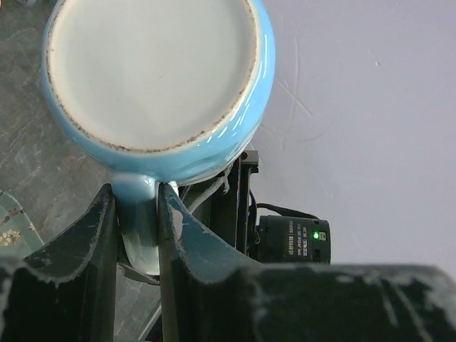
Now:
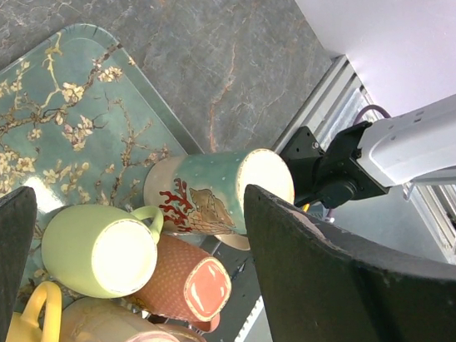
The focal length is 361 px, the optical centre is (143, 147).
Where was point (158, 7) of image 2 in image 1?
[65, 168]
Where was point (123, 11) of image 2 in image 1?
[31, 171]
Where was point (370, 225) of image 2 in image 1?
out of view
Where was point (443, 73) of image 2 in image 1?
hidden
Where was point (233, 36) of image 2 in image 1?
hidden
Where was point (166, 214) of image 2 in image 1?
out of view
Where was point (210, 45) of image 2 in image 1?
hidden
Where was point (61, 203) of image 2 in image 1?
out of view
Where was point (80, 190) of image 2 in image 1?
out of view
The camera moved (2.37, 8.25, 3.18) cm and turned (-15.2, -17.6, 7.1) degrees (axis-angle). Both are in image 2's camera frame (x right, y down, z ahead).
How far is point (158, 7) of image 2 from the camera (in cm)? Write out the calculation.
Match in image 1: (65, 168)
Lens distortion: small
Corrected for the turn = (65, 168) rotated by (15.2, 17.6, -7.1) degrees = (174, 74)
Parallax in y = 74 - 7 = 67 px
Pixels from centre = 74 - 147 = -73 px
Depth = (focal length × move down - pixels from centre × move ahead) / parallax = (361 × 8.25 - (-73) × 3.18) / 67 = (2978.25 - (-232.14)) / 67 = 3210.39 / 67 = 47.9 cm
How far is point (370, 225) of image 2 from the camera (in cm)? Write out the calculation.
Match in image 1: out of view, so can't triangulate
Depth ≈ 63.4 cm
